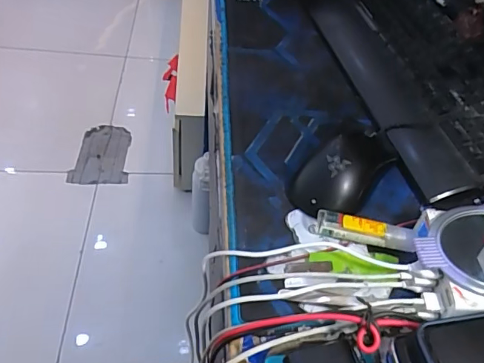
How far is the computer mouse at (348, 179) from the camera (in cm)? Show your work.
Edge pixels: (367, 135), (309, 216)
Real size ≈ 9.3 cm
Size in pixels = √((367 - 309)² + (216 - 135)²) = 100 px
Focal length ≈ 450 px
Depth = focal length × real size / size in pixels = 450 × 9.3 / 100 = 41.9 cm
